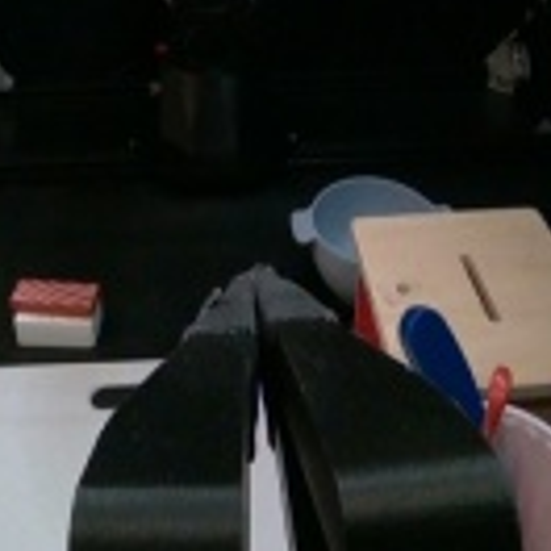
<question>For point (127, 85) and point (523, 365), how much farther from the camera is the first? Measure in metres. No need to be exact.</question>
<answer>0.49</answer>
<question>What depth does the camera see point (440, 432) at? Measure in metres. No need to be exact.</question>
<answer>0.08</answer>
<question>Find which of point (73, 189) and point (148, 298) lies farther from the camera.</question>
<answer>point (73, 189)</answer>
<question>How far do you reckon point (148, 298) is from point (440, 432)? Measure in metres. No need to be exact.</question>
<answer>0.57</answer>
<question>At what distance from the camera does point (144, 273) appear? Measure in metres. No need to be exact.</question>
<answer>0.66</answer>
<question>How long would a straight line from point (127, 85) to point (498, 427) be? Measure in metres. No need to be exact.</question>
<answer>0.69</answer>
<question>How far from point (523, 365) is point (144, 273)? Measure in metres. No need to be exact.</question>
<answer>0.38</answer>
<question>Depth to point (498, 427), please. Measure in metres. No need to be exact.</question>
<answer>0.38</answer>
